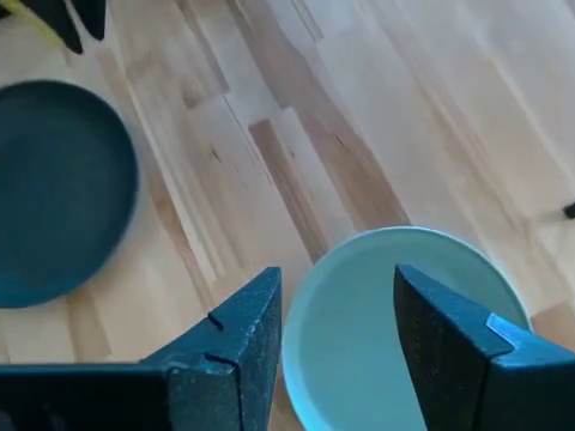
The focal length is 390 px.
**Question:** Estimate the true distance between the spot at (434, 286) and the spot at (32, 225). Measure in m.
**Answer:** 0.367

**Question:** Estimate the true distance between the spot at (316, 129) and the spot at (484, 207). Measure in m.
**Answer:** 0.157

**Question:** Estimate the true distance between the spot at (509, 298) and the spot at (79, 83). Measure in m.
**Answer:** 0.426

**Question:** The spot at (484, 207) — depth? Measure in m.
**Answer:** 0.317

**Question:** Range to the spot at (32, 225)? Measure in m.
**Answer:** 0.350

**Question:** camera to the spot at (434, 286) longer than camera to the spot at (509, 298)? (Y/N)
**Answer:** N.

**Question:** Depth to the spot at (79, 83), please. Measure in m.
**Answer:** 0.380

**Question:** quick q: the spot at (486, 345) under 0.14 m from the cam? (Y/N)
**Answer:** Y.

